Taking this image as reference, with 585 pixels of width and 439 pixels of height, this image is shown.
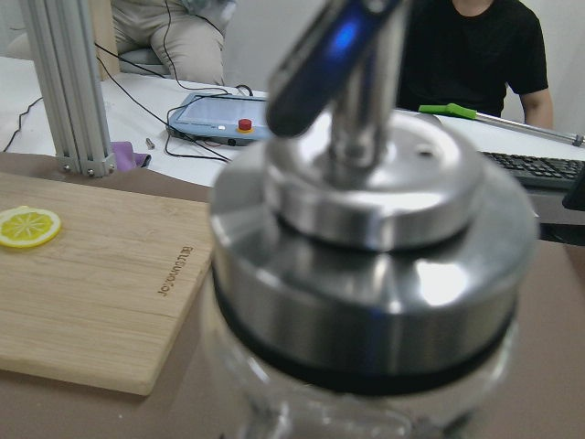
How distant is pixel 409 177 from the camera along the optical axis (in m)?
0.172

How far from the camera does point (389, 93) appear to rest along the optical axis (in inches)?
6.43

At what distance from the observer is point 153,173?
0.560 meters

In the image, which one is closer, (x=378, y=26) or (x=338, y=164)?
(x=378, y=26)

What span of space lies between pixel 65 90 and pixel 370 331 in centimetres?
48.1

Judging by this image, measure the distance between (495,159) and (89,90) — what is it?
2.487 ft

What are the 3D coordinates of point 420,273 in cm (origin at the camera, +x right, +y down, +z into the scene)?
(5.0, 2.2, 16.8)

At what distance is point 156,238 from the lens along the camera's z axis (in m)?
0.440

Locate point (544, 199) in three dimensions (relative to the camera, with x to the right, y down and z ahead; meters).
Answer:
(0.402, -0.029, 0.677)

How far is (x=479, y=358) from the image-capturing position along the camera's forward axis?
0.652ft

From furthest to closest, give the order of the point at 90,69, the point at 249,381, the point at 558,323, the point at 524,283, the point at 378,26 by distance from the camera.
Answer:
the point at 90,69 → the point at 524,283 → the point at 558,323 → the point at 249,381 → the point at 378,26

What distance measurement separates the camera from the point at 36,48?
46.7 cm

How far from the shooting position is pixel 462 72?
1.345 meters

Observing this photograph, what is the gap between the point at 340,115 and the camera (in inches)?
6.55

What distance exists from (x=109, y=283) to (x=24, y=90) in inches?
37.31

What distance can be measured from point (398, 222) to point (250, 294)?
6.8cm

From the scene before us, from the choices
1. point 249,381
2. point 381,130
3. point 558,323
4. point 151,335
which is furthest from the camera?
point 558,323

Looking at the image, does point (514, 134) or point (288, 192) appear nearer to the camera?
point (288, 192)

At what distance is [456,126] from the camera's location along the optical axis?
1085 millimetres

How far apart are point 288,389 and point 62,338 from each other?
22.9cm

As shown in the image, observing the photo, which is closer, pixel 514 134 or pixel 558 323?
pixel 558 323

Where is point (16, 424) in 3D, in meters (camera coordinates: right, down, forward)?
(-0.191, 0.143, 0.290)

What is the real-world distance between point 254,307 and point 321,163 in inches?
2.67
